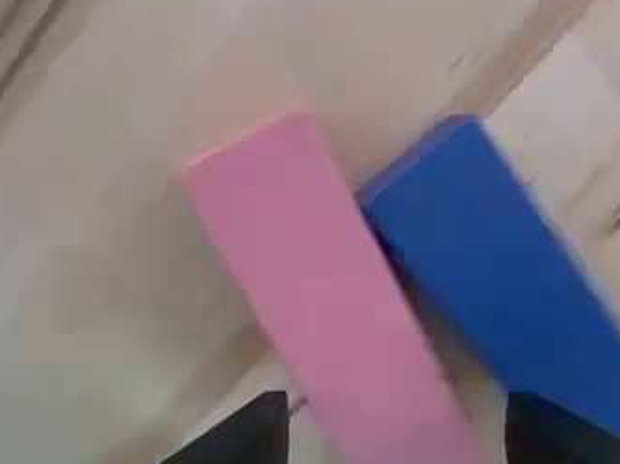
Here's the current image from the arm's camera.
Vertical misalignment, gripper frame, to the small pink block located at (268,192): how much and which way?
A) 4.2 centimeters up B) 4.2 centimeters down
A) 4.2 centimeters up

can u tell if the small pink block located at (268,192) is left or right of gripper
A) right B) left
B) left

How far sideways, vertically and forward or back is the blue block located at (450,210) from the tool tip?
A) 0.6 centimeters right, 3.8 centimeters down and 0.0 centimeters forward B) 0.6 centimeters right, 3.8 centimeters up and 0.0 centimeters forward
B) 0.6 centimeters right, 3.8 centimeters up and 0.0 centimeters forward

